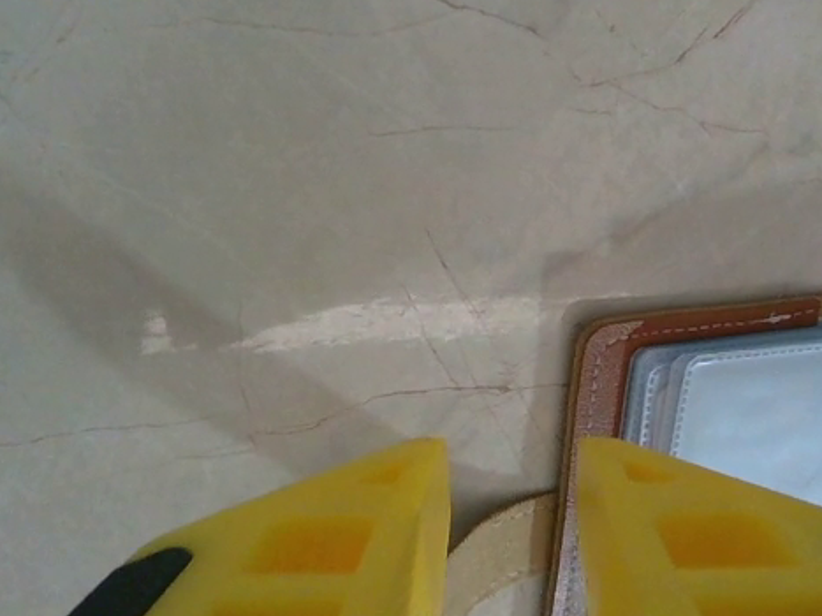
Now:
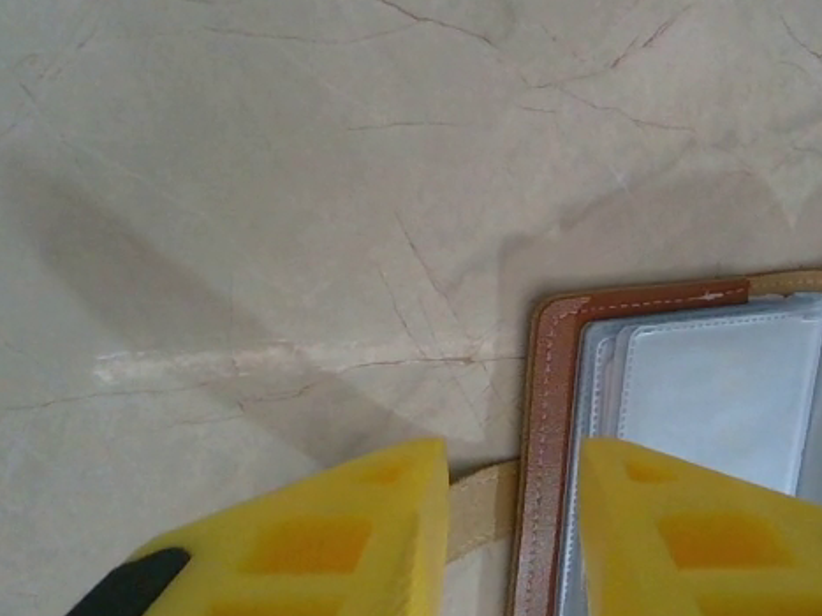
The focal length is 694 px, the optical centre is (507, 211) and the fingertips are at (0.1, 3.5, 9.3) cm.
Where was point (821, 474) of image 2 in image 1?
out of view
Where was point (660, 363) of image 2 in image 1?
[719, 394]
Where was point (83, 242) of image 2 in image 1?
[70, 264]
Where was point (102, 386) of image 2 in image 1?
[97, 420]
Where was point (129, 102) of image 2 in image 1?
[118, 106]
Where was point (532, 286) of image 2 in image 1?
[578, 308]
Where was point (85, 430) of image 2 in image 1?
[80, 467]
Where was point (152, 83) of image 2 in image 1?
[144, 84]
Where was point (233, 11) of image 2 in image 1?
out of view
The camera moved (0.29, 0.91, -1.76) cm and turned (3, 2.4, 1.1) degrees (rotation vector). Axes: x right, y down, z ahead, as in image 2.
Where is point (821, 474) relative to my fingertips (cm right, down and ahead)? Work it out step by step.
In image 1: out of view, so can't triangulate
Depth ≈ 18.6 cm
Right of the camera = (x − centre x) × depth ÷ focal length = (821 − 507) × 18.6 ÷ 694 = 8.4 cm
Down from the camera = (y − centre y) × depth ÷ focal length = (474 − 211) × 18.6 ÷ 694 = 7.0 cm
Offset = (right, down, depth) − fingertips = (8.4, 7.0, 18.6) − (0.1, 3.5, 9.3) = (8.3, 3.5, 9.3) cm
Between the fingers? no
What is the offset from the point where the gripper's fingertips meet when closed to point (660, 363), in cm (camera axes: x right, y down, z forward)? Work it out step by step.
In image 1: (719, 394)
Lens distortion: small
With the camera's turn undone = (719, 394) rotated by (-3, -2.4, -1.1) degrees = (694, 427)
Shift in y = 427 − 363 = 64 px
Pixels from centre = 427 − 211 = 216 px
Depth = (focal length × move down − pixels from centre × move ahead) ÷ shift = (694 × 0.91 − 216 × (-1.76)) ÷ 64 = (631.54 − (-380.16)) ÷ 64 = 1011.7 ÷ 64 = 15.8 cm
Right of the camera = (x − centre x) × depth ÷ focal length = (660 − 507) × 15.8 ÷ 694 = 3.5 cm
Down from the camera = (y − centre y) × depth ÷ focal length = (363 − 211) × 15.8 ÷ 694 = 3.5 cm
Offset = (right, down, depth) − fingertips = (3.5, 3.5, 15.8) − (0.1, 3.5, 9.3) = (3.4, 0.0, 6.5) cm
Between the fingers? no
